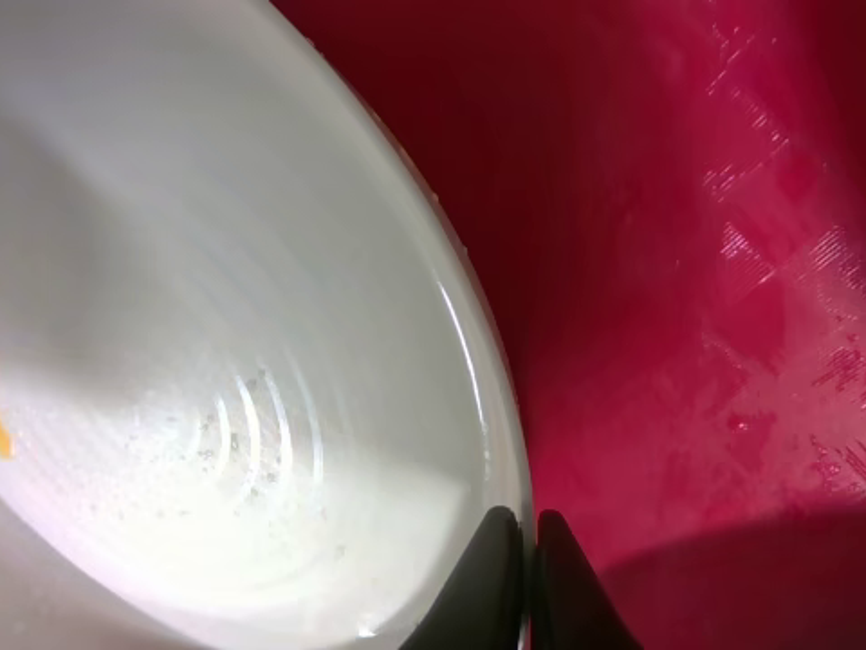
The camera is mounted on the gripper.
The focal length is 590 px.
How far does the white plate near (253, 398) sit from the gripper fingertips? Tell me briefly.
Something like 5.9 centimetres.
